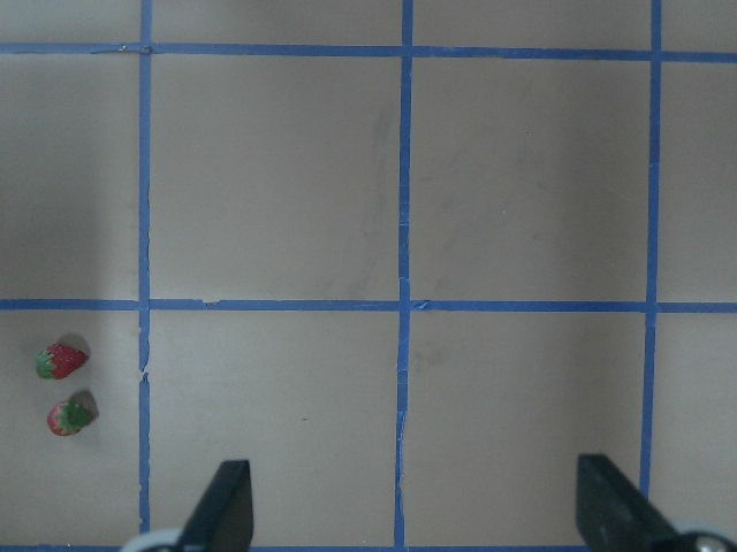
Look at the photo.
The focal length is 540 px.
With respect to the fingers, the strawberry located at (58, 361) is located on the left.
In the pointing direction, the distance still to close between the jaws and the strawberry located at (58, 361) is 12.2 inches.
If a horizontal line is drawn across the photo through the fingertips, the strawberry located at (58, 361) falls above it.
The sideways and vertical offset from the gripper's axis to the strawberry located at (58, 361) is 11.6 inches to the left and 2.0 inches down.
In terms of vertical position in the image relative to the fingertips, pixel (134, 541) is further down.
